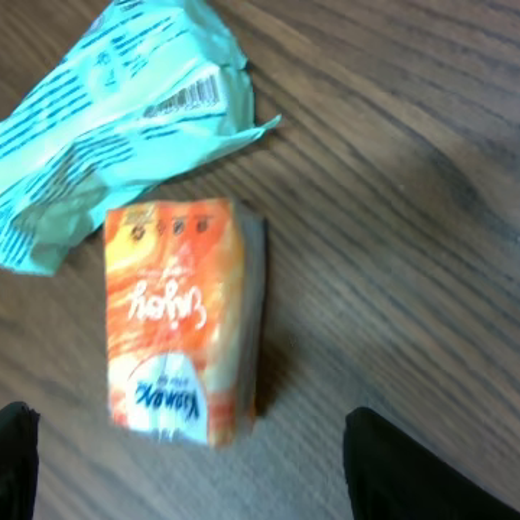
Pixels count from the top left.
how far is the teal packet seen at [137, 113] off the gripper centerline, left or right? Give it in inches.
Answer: 0.8 inches left, more or less.
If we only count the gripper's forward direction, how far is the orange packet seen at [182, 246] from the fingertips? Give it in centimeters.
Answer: About 6.2 centimeters.
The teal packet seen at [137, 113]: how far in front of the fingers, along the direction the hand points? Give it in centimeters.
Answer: Approx. 8.3 centimeters.
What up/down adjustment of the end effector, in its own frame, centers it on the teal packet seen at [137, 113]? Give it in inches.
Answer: Shift 2.0 inches up.
